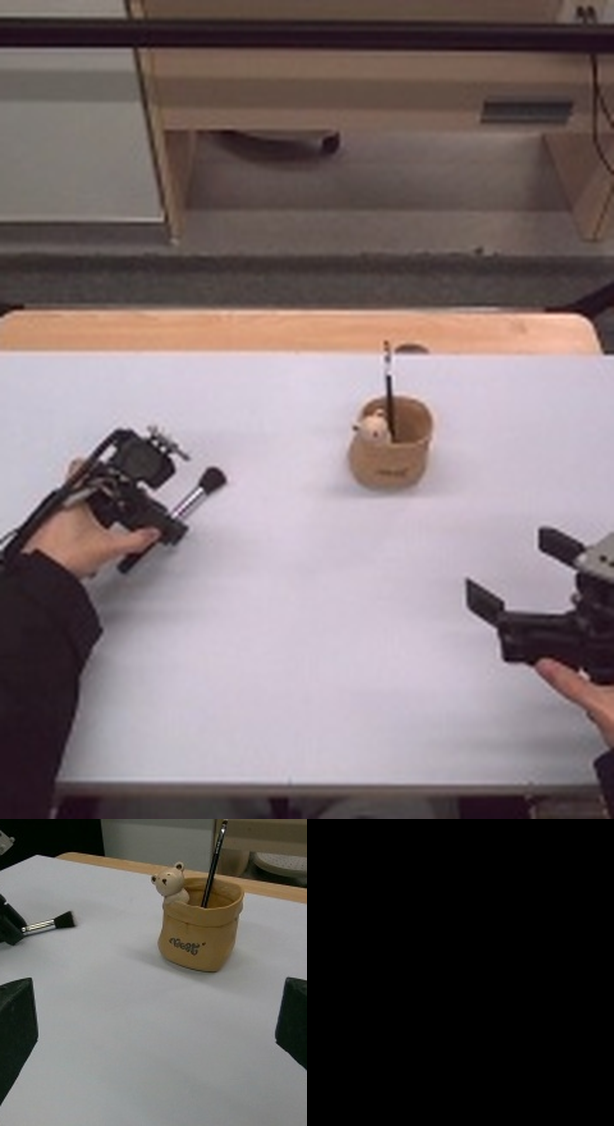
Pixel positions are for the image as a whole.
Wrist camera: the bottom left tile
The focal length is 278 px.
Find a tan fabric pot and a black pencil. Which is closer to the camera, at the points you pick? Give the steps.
Tan fabric pot: pixel (200, 924), depth ~ 25.7 cm
Black pencil: pixel (215, 863), depth ~ 28.5 cm
Compare the depths: 25.7 < 28.5
Closer to the camera: tan fabric pot
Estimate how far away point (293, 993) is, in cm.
8.9
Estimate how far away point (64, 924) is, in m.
0.390
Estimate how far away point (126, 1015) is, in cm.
26.1
